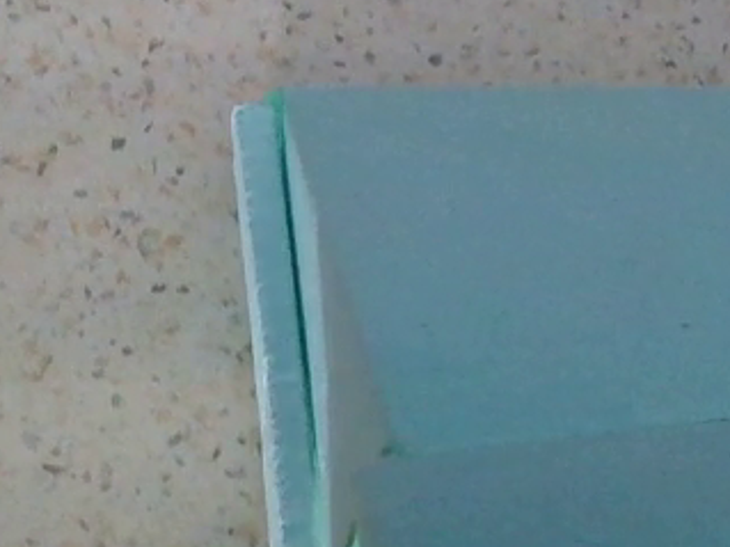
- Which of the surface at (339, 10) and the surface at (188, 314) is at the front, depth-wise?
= surface at (188, 314)
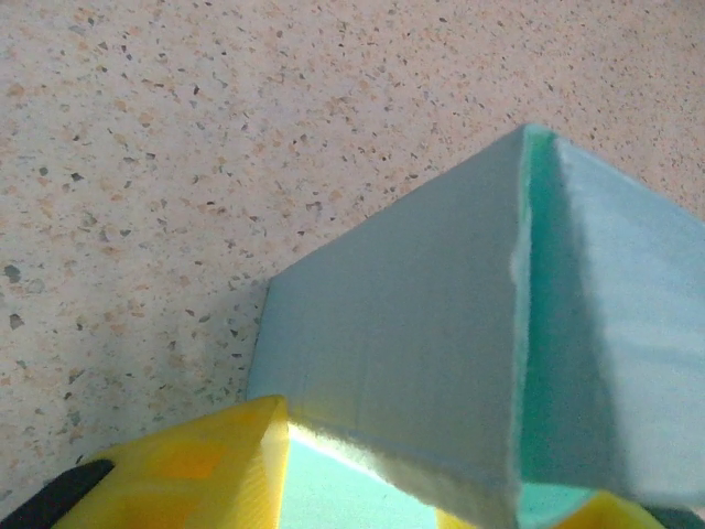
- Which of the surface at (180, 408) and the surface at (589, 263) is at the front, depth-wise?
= surface at (589, 263)
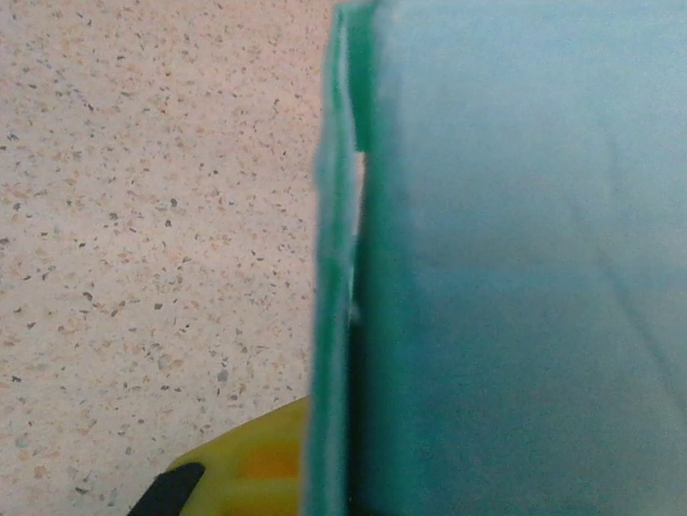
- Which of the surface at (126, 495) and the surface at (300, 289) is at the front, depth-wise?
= surface at (126, 495)
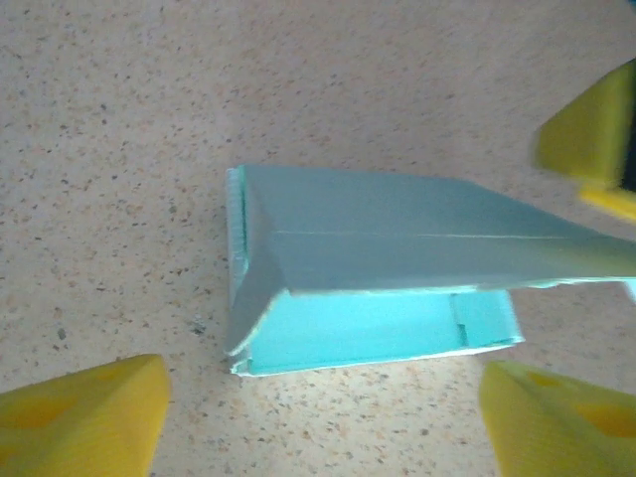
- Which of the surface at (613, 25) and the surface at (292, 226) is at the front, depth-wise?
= surface at (292, 226)
